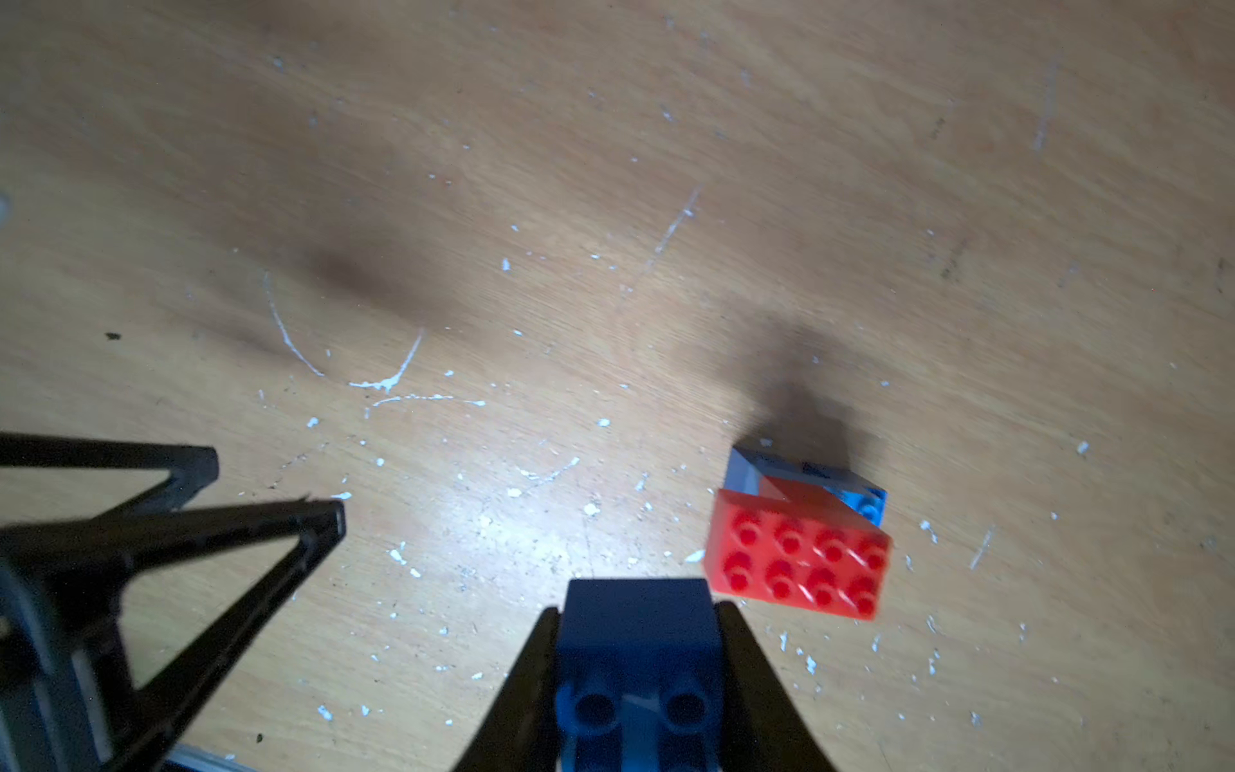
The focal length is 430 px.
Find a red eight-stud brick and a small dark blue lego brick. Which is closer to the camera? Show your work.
Red eight-stud brick: pixel (802, 567), depth ≈ 15.9 cm
Small dark blue lego brick: pixel (638, 642), depth ≈ 7.3 cm
Compare the depths: 7.3 < 15.9
Answer: small dark blue lego brick
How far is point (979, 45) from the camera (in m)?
0.256
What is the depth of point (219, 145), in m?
0.248
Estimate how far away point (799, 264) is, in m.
0.263
